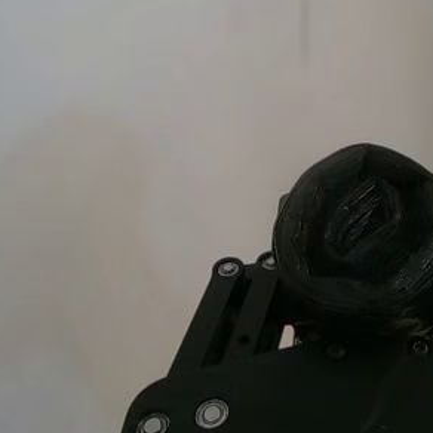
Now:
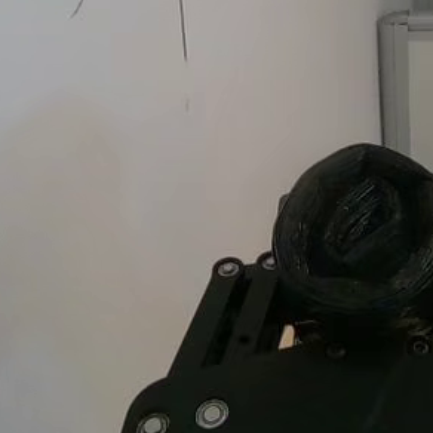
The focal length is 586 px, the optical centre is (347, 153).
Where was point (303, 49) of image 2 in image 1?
[392, 62]
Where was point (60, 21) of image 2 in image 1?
[225, 24]
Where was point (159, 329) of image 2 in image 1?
hidden
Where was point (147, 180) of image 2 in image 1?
[269, 155]
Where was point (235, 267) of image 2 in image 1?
on the gripper
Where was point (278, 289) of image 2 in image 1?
on the gripper
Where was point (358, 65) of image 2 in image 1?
out of view
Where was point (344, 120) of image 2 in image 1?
[423, 131]
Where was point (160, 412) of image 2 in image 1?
on the gripper
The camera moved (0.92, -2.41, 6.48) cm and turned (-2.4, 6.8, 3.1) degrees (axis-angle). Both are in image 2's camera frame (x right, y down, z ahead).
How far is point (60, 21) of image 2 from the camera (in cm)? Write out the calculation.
In image 1: (225, 24)
Lens distortion: small
Without the rotation = (225, 24) rotated by (2.4, -6.8, -3.1) degrees = (141, 2)
Disparity in x = 141 - 60 = 81 px
Pixels from centre = 141 - 347 = -206 px
Depth = (focal length * move right - pixels from centre * move ahead) / disparity = (586 * 0.92 - (-206) * 6.48) / 81 = (539.12 - (-1334.88)) / 81 = 1874 / 81 = 23.1 cm
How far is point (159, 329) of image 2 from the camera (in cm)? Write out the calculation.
In image 1: hidden, so can't triangulate
Depth by eye ≈ 31.5 cm
